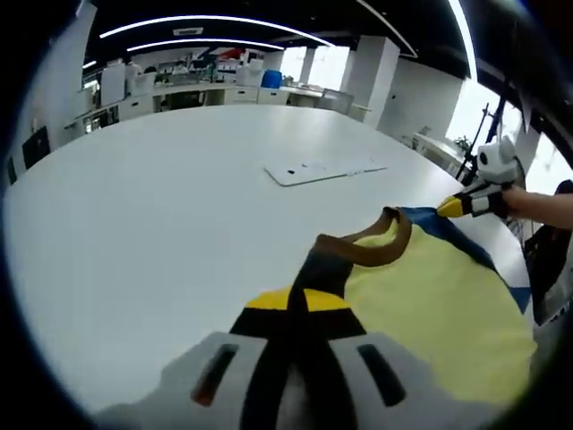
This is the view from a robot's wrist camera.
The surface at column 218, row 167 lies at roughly two hundred fifty-six millimetres from the camera.
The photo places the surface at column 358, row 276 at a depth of one hundred forty-seven millimetres.
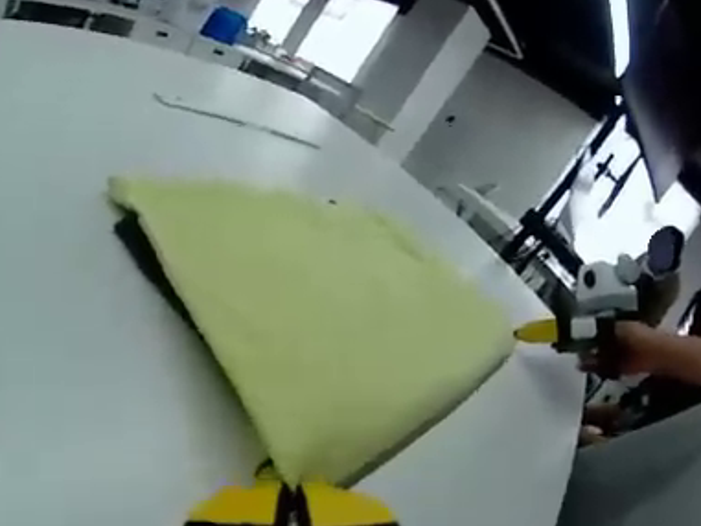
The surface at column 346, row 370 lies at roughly one hundred eighty-nine millimetres from the camera.
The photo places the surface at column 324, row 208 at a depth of three hundred seventy-six millimetres.
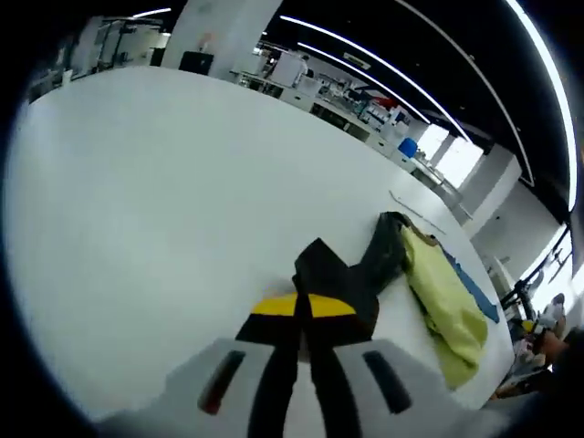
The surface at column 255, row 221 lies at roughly two hundred one millimetres from the camera.
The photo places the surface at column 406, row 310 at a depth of one hundred ninety-nine millimetres.
